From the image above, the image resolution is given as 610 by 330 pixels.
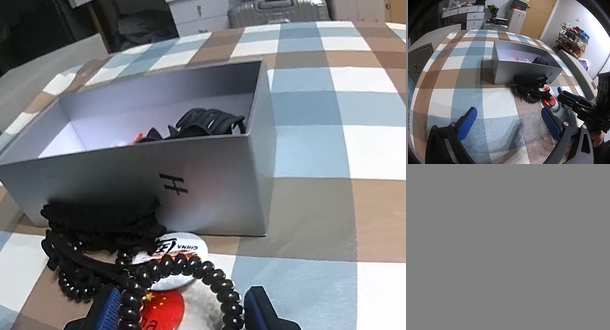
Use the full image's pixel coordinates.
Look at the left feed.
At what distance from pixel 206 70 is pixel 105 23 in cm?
210.2

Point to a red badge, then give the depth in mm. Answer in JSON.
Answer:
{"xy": [163, 308], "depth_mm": 132}

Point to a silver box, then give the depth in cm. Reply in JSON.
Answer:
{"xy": [216, 190], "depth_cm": 14.8}

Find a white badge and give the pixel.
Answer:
(175, 250)

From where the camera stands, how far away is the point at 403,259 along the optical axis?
127 millimetres

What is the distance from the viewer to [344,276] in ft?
0.429

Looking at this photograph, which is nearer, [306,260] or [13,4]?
[306,260]

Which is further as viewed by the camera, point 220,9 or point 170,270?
point 220,9

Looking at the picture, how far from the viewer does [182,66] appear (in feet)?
1.401

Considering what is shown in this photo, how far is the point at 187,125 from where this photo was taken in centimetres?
18.9

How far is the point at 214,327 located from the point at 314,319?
0.150 feet

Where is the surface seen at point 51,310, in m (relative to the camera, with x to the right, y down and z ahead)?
(-0.090, 0.083, 0.153)

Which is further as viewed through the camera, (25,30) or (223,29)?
(25,30)

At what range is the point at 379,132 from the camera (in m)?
0.210

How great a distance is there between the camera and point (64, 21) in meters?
1.729

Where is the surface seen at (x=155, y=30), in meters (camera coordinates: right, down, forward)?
(-0.292, -0.875, 1.872)

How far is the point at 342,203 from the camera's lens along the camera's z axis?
0.166 meters

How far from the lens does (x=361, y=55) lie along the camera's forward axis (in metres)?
0.334

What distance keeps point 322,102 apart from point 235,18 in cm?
126.5

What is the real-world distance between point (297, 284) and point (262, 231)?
35 mm
